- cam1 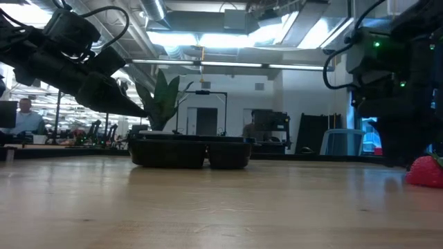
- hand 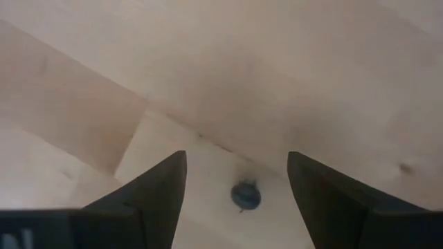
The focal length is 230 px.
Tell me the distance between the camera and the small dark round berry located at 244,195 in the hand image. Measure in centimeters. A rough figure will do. around 12 centimeters
